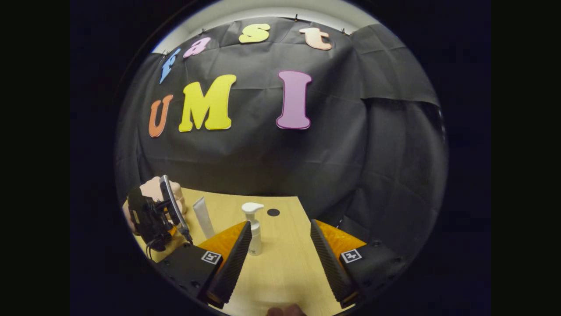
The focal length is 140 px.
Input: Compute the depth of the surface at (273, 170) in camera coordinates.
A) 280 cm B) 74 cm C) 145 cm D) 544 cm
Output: B)
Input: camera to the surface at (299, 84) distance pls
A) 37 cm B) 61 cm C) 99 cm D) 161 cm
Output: B)
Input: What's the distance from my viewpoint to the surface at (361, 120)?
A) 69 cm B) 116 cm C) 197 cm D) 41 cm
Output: A)
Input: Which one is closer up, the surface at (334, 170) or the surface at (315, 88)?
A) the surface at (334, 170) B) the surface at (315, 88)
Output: B)
